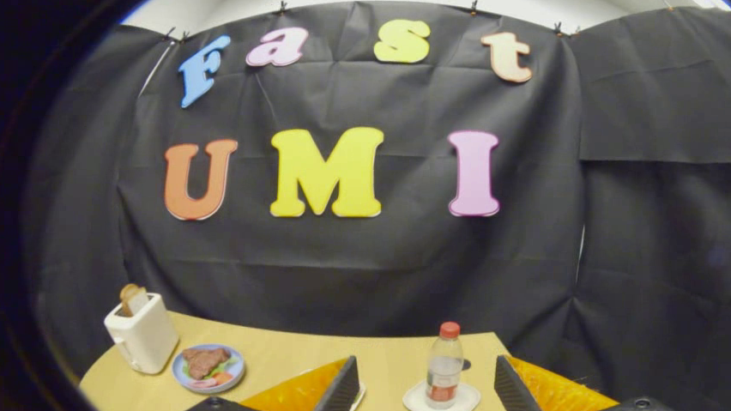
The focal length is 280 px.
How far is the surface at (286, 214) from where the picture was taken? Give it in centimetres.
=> Along the camera's viewing axis, the surface at (286, 214) is 76.8 cm out.
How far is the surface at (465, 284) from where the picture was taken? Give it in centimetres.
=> Along the camera's viewing axis, the surface at (465, 284) is 76.3 cm out.
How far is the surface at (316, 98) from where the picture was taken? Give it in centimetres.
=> Along the camera's viewing axis, the surface at (316, 98) is 76.2 cm out.
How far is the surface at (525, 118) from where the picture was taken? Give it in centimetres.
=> Along the camera's viewing axis, the surface at (525, 118) is 72.5 cm out.
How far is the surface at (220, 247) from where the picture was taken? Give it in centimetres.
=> Along the camera's viewing axis, the surface at (220, 247) is 77.9 cm out.
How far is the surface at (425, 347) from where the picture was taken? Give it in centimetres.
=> Along the camera's viewing axis, the surface at (425, 347) is 61.6 cm out.
